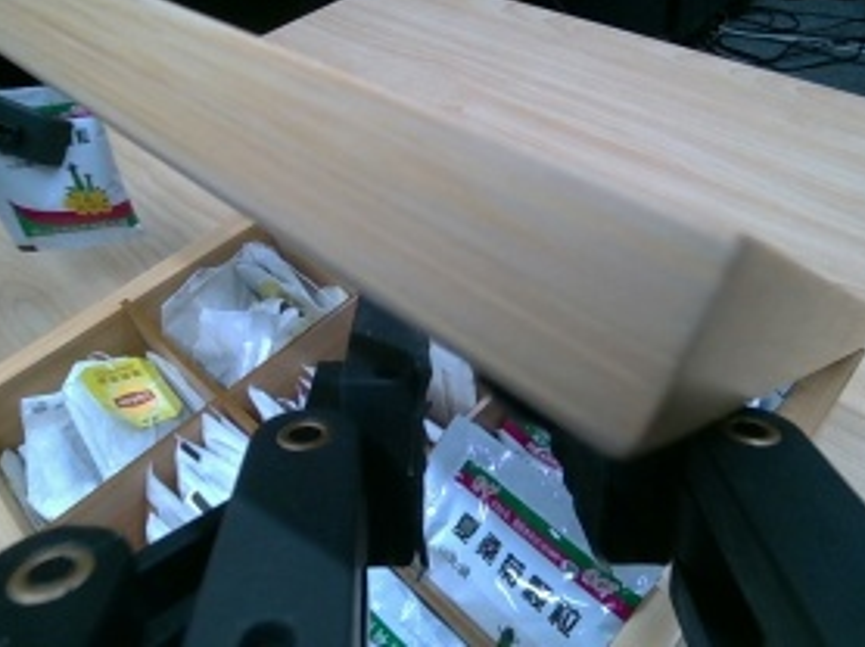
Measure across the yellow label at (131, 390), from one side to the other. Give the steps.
Real size ≈ 2.3 cm
Edge pixels: (110, 412), (154, 368)
Apparent size = √((154 - 110)² + (412 - 368)²) = 62 px
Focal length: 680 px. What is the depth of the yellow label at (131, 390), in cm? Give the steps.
Depth = focal length × real size / apparent size = 680 × 2.3 / 62 = 25.2 cm
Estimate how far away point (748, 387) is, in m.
0.075
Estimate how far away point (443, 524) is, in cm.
19.4
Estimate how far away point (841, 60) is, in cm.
198.6
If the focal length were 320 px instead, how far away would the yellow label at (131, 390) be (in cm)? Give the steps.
Depth = focal length × real size / apparent size = 320 × 2.3 / 62 = 11.9 cm
